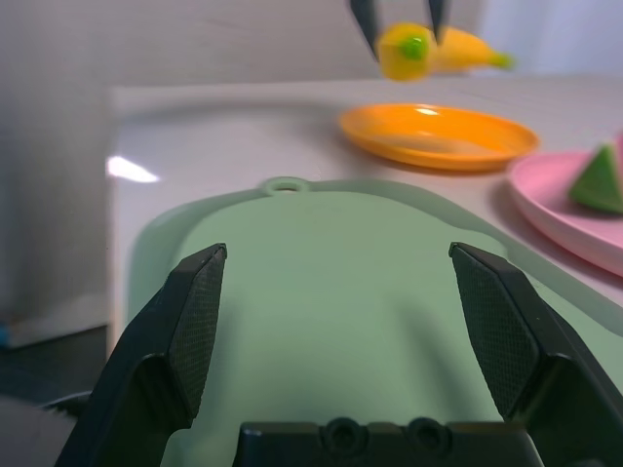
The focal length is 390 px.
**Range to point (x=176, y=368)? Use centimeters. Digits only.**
8.1

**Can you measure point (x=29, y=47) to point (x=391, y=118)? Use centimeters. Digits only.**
65.4

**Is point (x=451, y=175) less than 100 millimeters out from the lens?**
Nope

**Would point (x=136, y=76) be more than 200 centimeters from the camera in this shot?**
Nope

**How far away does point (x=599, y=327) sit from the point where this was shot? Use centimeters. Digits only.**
17.2

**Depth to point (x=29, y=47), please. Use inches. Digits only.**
25.8

